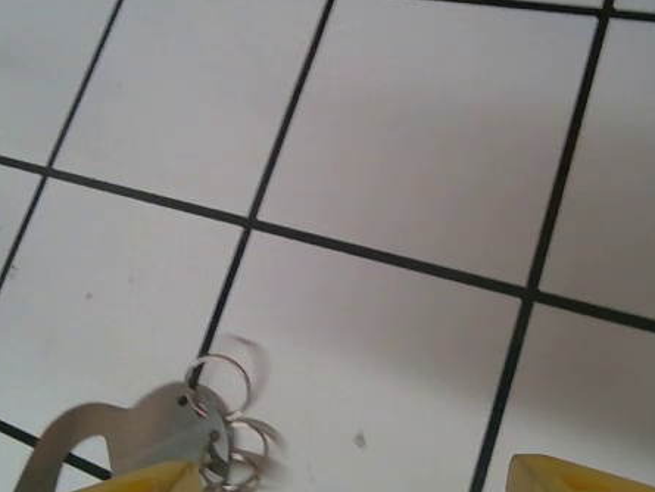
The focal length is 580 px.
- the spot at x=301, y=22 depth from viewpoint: 23 cm
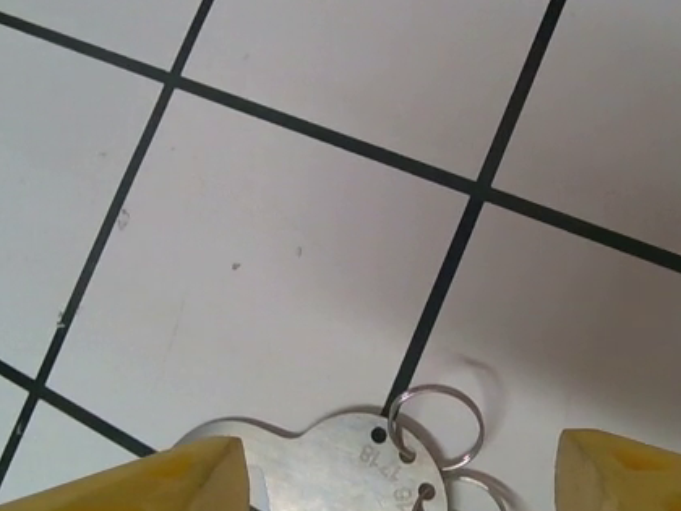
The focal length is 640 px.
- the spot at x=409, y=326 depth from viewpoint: 16 cm
